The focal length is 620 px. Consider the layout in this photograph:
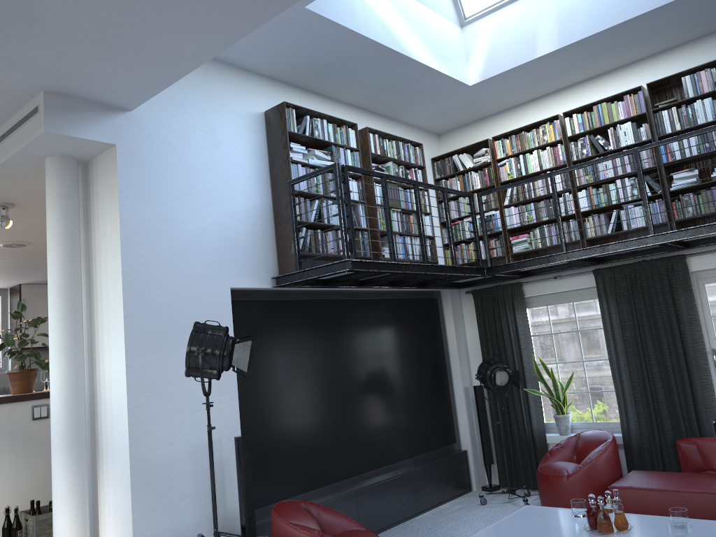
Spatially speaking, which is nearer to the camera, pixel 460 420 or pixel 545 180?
pixel 545 180

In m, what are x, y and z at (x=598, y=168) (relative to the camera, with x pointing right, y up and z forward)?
(2.58, 0.80, 6.65)

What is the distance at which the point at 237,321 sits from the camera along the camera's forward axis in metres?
5.42

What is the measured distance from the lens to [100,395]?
4.68 meters

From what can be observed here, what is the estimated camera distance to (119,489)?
174 inches

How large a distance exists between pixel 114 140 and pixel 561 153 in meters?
4.69

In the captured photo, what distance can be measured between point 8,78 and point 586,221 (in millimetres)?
5511

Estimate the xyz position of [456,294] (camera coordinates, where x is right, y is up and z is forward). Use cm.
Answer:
(125, -65, 791)

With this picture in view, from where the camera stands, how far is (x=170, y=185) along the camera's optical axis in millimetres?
5038

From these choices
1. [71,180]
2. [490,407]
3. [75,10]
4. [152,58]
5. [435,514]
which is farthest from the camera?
[490,407]

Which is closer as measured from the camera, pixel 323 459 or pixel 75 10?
pixel 75 10

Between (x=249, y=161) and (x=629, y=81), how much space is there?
13.8 ft

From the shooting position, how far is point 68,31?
146 inches

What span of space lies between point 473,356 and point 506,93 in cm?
325

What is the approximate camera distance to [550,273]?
721 centimetres

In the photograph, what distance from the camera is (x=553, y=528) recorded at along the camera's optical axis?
4894mm

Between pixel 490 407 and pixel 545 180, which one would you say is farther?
pixel 490 407

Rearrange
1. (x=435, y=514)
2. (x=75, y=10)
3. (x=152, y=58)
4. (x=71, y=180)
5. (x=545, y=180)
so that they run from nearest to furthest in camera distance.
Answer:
(x=75, y=10) → (x=152, y=58) → (x=71, y=180) → (x=435, y=514) → (x=545, y=180)

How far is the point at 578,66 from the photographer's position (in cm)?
666

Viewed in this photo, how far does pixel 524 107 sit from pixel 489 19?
1.27 meters

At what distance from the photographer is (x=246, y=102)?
585 cm

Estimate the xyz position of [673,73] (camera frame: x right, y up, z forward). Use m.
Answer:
(3.29, 1.77, 6.45)

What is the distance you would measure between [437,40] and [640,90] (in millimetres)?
2190
